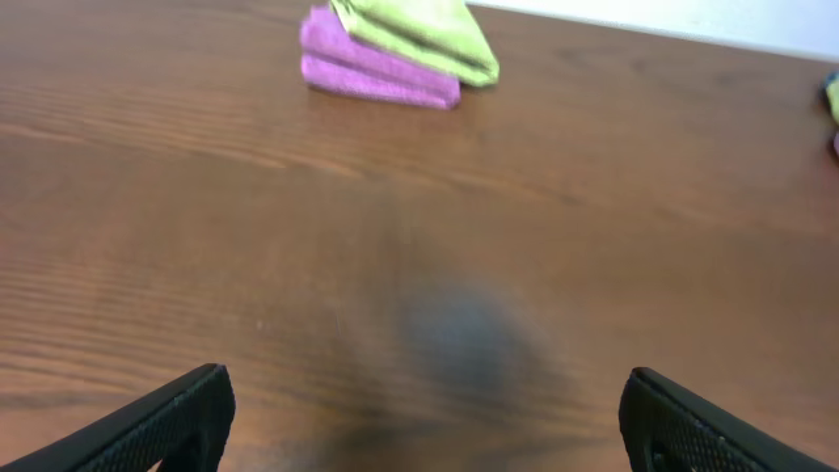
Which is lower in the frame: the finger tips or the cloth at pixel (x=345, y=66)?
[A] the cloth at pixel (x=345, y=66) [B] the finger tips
B
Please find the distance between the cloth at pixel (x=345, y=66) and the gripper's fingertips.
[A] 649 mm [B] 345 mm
B
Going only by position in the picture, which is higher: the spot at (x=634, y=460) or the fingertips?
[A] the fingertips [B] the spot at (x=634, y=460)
A
